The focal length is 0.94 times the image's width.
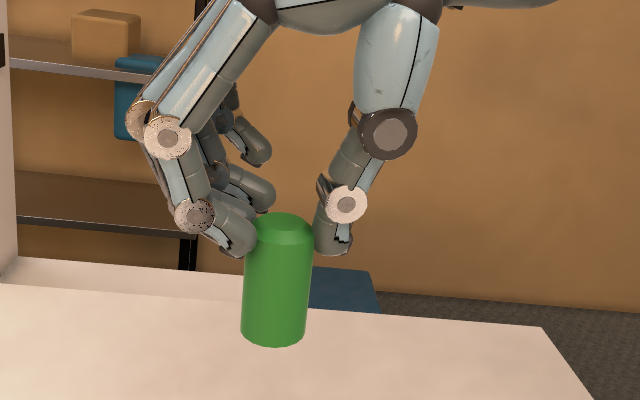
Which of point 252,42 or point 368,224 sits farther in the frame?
point 368,224

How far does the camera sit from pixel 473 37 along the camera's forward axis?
1861 mm

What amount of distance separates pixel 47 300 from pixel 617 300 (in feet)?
7.219

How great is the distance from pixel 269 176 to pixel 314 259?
1.134 feet

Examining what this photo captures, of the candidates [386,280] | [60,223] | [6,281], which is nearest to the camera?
[6,281]

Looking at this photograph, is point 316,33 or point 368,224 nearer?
point 316,33

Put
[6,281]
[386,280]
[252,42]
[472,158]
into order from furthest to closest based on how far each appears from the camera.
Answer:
[386,280]
[472,158]
[6,281]
[252,42]

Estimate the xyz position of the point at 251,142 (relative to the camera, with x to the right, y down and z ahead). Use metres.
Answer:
(-0.032, -0.027, 0.284)

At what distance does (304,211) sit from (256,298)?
177.9 cm

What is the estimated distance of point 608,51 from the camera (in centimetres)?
191.1

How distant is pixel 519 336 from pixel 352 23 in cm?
53.6

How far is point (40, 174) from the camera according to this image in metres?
1.896

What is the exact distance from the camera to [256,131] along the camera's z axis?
0.942 ft

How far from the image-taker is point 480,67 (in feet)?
6.227

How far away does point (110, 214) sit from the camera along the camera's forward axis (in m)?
1.702

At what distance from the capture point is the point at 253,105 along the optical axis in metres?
1.887

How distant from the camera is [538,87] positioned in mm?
1937

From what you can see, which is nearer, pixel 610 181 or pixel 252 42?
pixel 252 42

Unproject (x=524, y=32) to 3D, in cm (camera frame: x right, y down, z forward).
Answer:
(63.3, -51.9, 186.7)

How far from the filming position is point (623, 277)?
2239 millimetres

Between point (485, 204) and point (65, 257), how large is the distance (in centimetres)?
144.1

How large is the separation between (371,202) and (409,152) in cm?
21.2

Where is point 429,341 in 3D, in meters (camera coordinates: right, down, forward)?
(0.113, 0.147, 0.625)
